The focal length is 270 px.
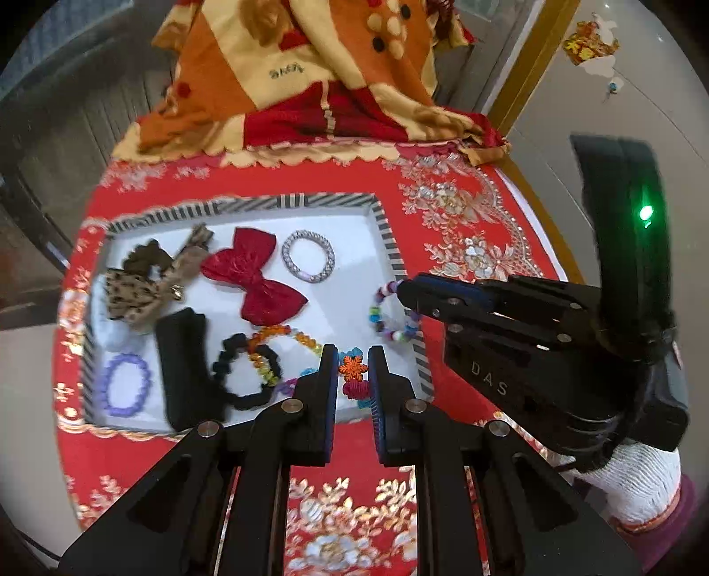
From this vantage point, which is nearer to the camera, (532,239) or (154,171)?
(154,171)

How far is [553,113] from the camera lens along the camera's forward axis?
0.495 metres

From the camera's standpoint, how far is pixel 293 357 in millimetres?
239

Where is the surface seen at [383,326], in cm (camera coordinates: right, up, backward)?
(3.2, -3.6, -26.4)

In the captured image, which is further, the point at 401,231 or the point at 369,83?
the point at 369,83

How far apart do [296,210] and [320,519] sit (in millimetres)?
318

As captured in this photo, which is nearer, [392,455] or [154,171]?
[392,455]

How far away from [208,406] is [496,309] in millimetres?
219

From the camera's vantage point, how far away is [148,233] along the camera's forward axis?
25.8 cm

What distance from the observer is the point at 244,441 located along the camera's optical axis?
0.065 metres

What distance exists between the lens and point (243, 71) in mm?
318

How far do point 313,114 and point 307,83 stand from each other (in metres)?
0.073

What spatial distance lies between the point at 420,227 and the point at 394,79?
327mm

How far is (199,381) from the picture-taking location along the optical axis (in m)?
0.188

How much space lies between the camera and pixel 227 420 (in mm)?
199

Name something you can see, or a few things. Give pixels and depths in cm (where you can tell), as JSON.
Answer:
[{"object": "striped tray", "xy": [390, 248], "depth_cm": 28.0}, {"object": "charm bracelet", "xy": [353, 367]}]

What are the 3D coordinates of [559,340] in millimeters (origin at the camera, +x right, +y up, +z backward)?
(88, -22, -89)

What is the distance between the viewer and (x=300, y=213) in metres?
0.301
